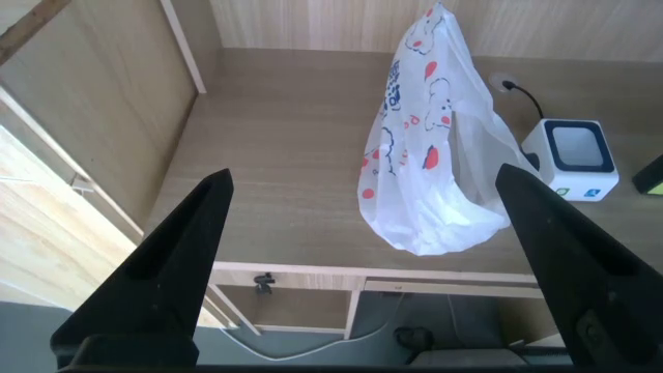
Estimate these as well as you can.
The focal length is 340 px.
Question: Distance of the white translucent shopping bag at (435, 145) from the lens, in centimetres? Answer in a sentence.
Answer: Relative to the camera, the white translucent shopping bag at (435, 145) sits at a depth of 40.5 cm.

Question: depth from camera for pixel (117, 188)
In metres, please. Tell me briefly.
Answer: The distance from the camera to pixel (117, 188) is 0.464 m.

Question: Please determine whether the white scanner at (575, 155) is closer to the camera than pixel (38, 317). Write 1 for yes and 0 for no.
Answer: 1

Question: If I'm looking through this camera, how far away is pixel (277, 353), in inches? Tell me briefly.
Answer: In camera coordinates, pixel (277, 353) has a depth of 41.3 in.

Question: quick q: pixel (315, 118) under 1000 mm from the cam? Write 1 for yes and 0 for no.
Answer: 1

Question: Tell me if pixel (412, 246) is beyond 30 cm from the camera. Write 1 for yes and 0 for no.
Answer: 1

